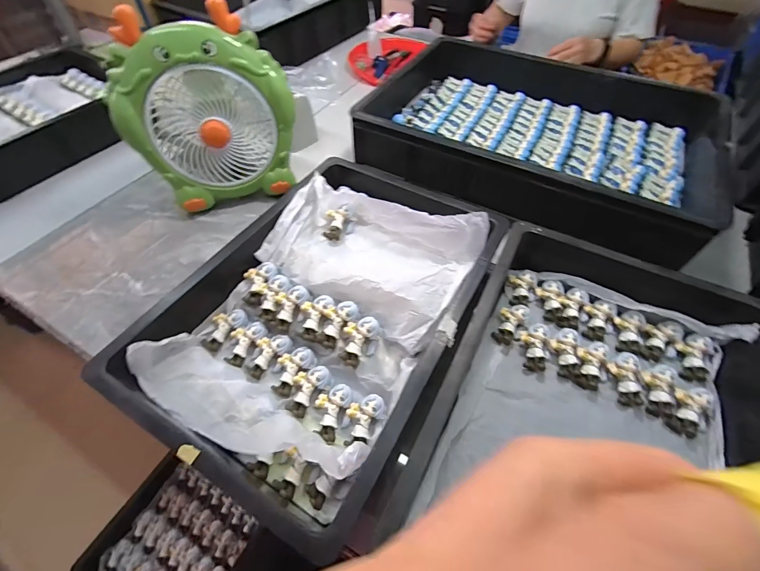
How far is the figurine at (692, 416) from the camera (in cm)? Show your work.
Opposite edges: (700, 387), (682, 436)
Actual span ≈ 6.0 cm
Span in pixels = √((700 − 682)² + (436 − 387)²) = 52 px
Focal length ≈ 350 px
Depth = focal length × actual span ÷ span in pixels = 350 × 6.0 ÷ 52 = 40.4 cm
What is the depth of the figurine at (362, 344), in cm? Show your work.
Opposite edges: (369, 316), (346, 364)
Actual span ≈ 6.6 cm
Span in pixels = √((369 − 346)² + (364 − 316)²) = 53 px
Depth = focal length × actual span ÷ span in pixels = 350 × 6.6 ÷ 53 = 43.6 cm
